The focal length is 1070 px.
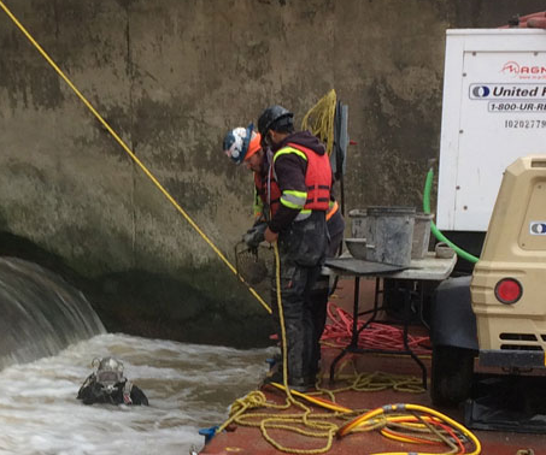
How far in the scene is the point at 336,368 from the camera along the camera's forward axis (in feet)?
19.0

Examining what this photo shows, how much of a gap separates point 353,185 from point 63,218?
3.22 metres

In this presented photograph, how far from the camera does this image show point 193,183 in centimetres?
1106

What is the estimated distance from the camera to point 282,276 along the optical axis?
553 cm

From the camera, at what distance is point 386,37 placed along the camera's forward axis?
10302mm

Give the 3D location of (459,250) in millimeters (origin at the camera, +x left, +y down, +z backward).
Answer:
(-1194, 150, -6766)

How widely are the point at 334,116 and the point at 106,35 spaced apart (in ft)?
16.3

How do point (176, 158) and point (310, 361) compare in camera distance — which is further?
point (176, 158)

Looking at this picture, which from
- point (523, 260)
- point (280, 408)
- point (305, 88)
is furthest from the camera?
point (305, 88)

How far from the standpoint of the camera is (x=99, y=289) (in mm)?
11478

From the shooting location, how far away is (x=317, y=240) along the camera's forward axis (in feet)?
17.9

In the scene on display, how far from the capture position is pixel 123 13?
1116cm

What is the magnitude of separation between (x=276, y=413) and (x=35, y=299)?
661 centimetres

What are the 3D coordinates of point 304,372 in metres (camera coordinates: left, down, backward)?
(-0.16, 0.74, -5.43)

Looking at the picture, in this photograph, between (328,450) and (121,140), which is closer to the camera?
(328,450)

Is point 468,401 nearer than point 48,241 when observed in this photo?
Yes

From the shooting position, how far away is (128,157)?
37.0ft

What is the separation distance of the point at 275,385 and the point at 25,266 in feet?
22.4

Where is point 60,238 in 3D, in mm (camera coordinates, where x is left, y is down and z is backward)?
(2270, 126, -11515)

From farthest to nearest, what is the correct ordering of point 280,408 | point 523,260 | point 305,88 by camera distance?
1. point 305,88
2. point 280,408
3. point 523,260

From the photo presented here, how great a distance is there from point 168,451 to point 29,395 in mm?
1839

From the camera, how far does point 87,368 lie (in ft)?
33.4

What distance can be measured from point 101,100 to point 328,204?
20.3ft
